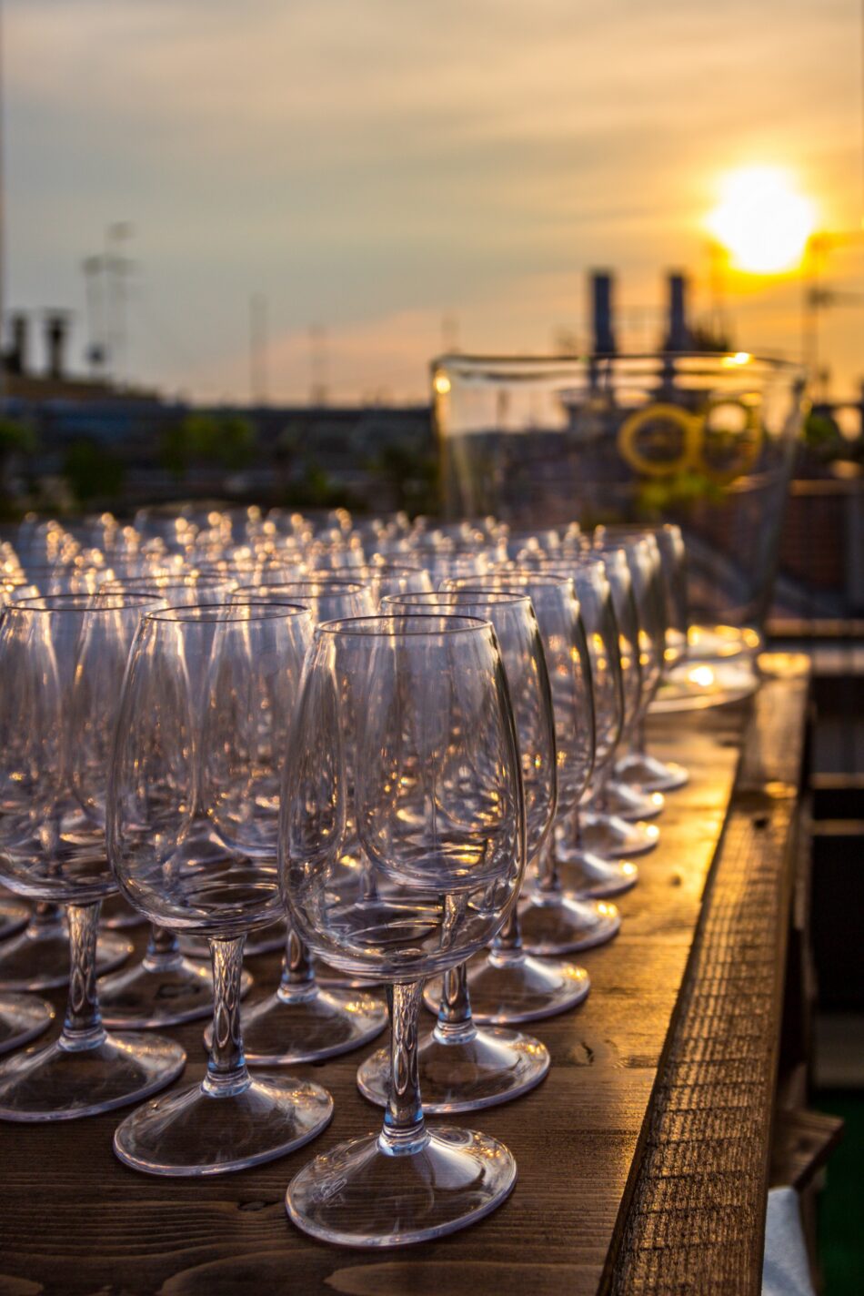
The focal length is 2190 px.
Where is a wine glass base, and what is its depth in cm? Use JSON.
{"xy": [399, 1189], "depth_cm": 61.7}
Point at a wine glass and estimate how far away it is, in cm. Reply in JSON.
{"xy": [426, 895], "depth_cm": 63.3}
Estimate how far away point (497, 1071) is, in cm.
67.3
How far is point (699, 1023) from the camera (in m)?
0.712
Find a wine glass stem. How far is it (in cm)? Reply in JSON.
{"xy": [403, 1075], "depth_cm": 63.4}
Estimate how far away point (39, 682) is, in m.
0.680
